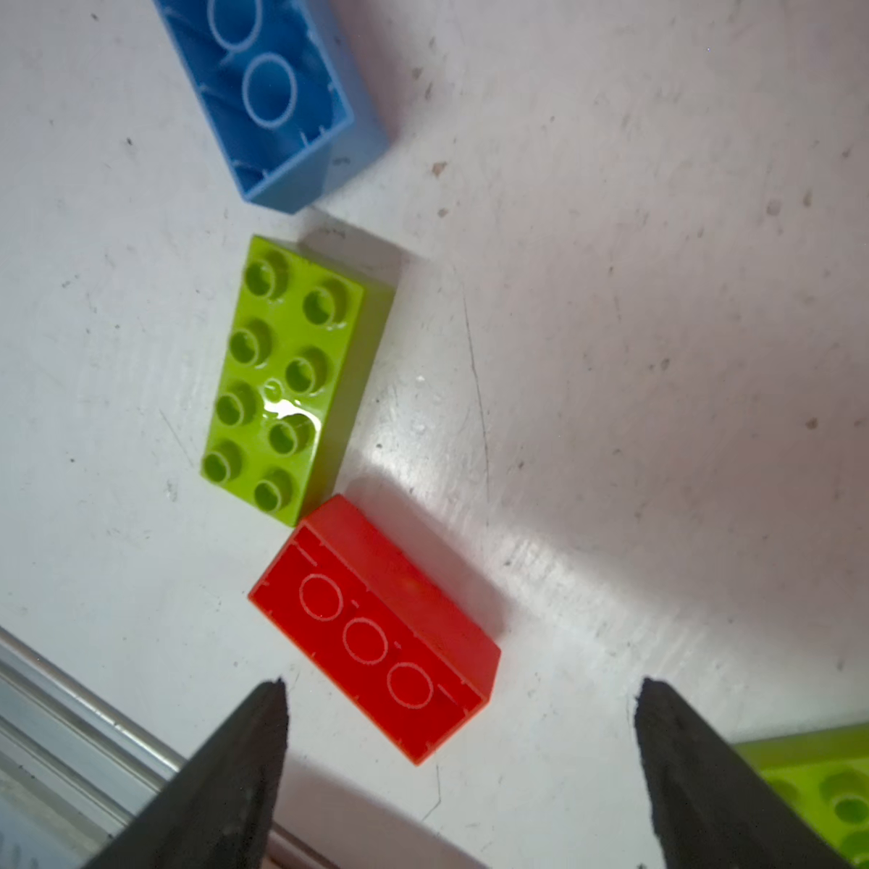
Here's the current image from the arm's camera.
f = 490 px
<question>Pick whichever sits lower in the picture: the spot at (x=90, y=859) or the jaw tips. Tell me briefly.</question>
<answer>In the picture, the spot at (x=90, y=859) appears lower than the jaw tips.</answer>
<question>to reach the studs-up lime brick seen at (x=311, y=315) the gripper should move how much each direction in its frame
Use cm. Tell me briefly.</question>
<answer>About 3.2 centimeters left, 5.9 centimeters up and 5.1 centimeters forward.</answer>
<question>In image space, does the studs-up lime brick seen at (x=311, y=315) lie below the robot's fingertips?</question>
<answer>No.</answer>
